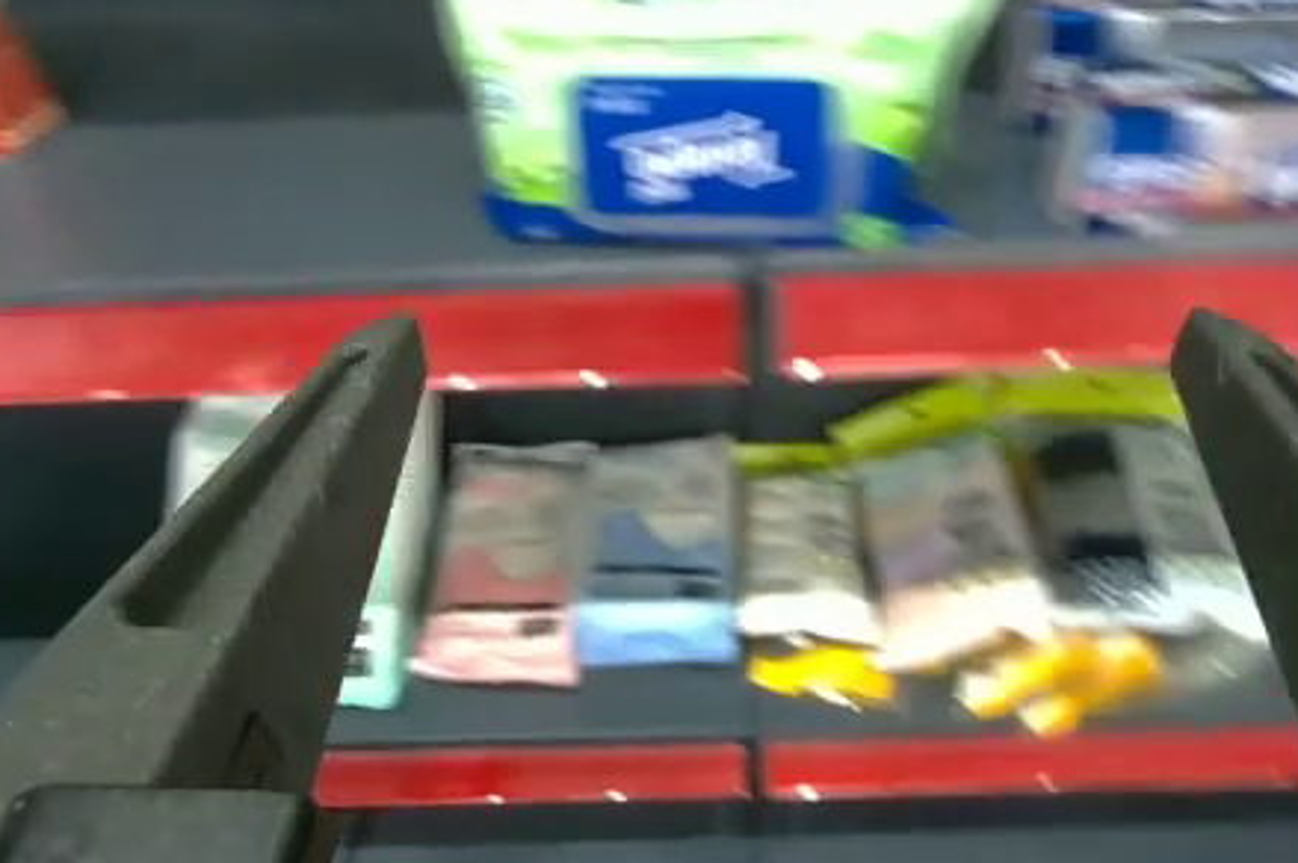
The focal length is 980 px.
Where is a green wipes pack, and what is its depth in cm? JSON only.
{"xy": [711, 107], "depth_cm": 35.7}
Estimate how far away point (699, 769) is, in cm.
69.4
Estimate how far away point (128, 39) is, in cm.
57.1
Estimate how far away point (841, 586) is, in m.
0.72
